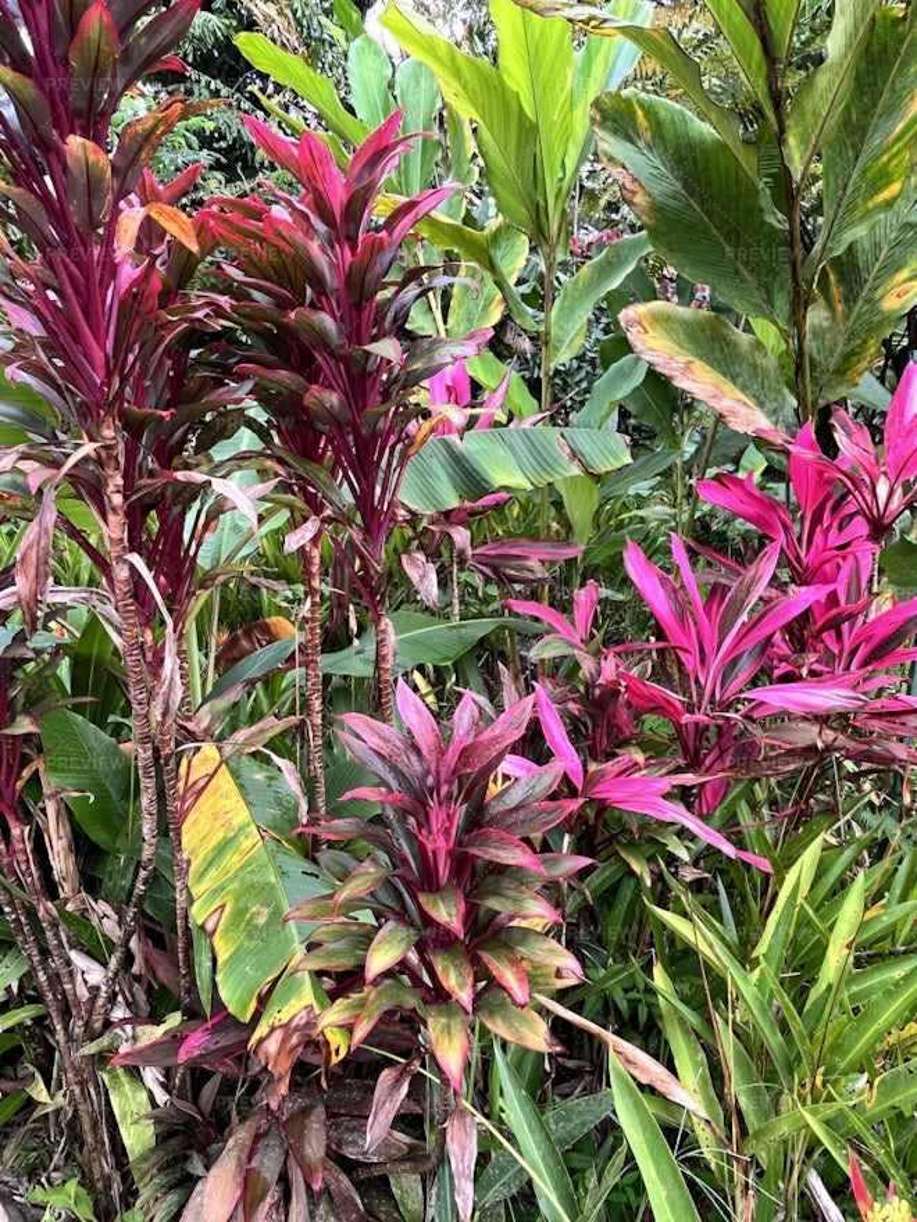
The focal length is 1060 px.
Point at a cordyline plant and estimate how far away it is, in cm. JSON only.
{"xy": [335, 350], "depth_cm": 177.5}
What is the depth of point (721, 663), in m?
2.016
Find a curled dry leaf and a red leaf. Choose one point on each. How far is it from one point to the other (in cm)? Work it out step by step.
Curled dry leaf: pixel (634, 1061), depth ≈ 162.7 cm
Red leaf: pixel (35, 563), depth ≈ 153.5 cm
Offset in the image plane ≈ 116.8 cm
Depth offset = 162.7 − 153.5 = 9.2 cm
Distance = √(offset in the image plane² + depth offset²) = √(116.8² + 9.2²) = 117.2 cm
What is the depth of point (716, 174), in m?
2.511
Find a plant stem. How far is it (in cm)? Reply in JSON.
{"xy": [136, 703], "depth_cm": 179.3}
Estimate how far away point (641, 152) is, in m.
2.524
